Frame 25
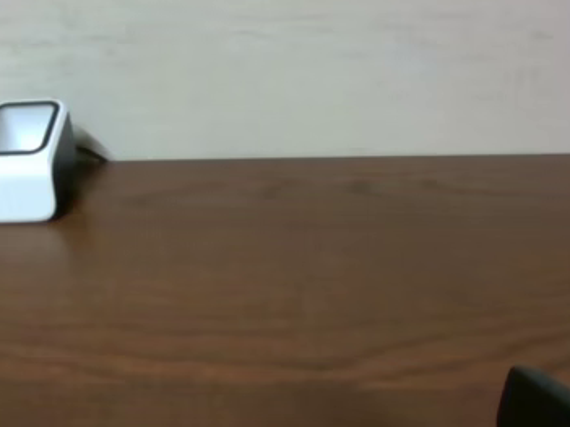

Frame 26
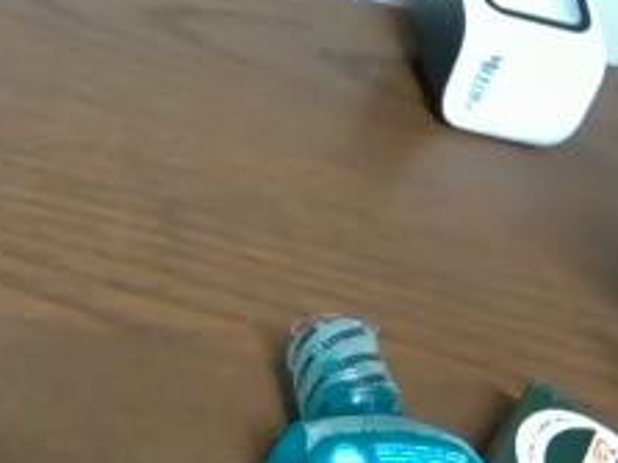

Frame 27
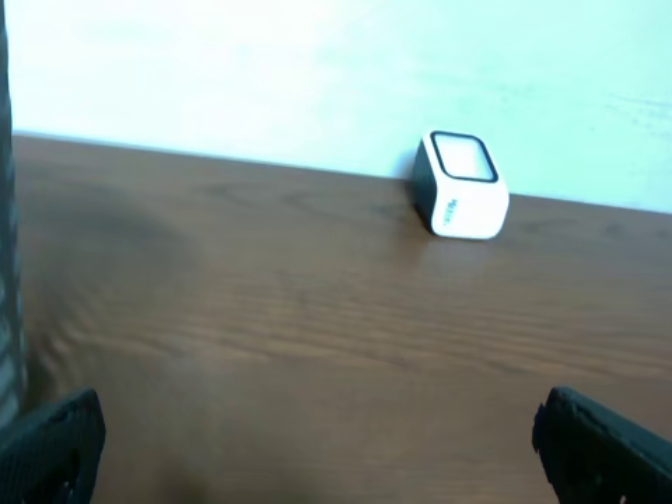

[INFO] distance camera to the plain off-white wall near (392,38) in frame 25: 54 cm
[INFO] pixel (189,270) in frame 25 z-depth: 41 cm
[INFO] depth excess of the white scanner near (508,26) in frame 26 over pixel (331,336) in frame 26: 19 cm
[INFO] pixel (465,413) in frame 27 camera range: 32 cm
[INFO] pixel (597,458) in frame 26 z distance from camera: 31 cm
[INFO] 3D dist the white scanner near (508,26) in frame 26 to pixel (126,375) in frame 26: 30 cm
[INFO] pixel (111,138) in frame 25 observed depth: 58 cm
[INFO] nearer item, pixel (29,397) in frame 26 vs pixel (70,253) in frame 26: pixel (29,397) in frame 26
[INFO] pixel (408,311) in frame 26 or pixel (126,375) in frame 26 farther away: pixel (408,311) in frame 26
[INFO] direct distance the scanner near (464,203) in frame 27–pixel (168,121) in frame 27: 37 cm
